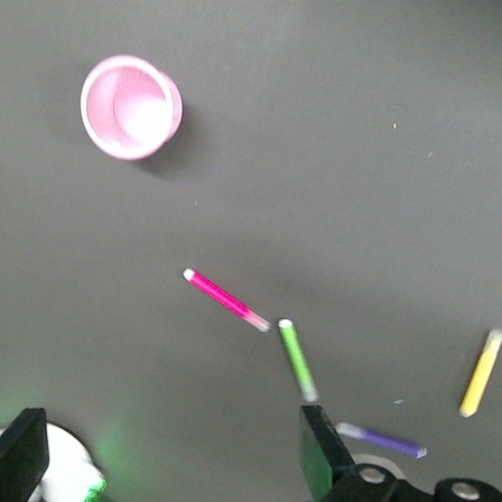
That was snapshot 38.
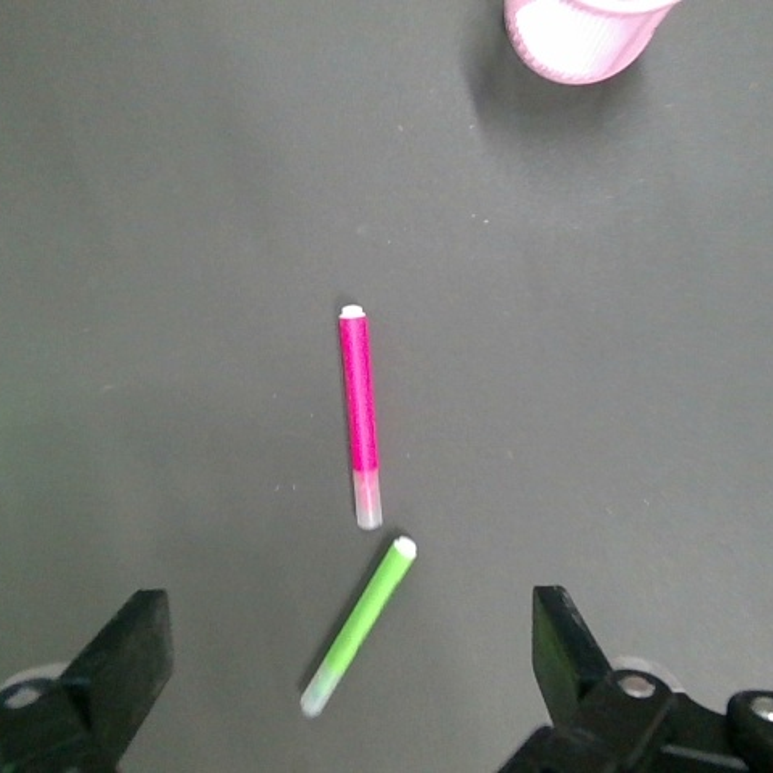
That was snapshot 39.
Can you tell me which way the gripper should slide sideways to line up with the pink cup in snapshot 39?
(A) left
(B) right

B

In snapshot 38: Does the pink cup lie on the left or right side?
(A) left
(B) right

A

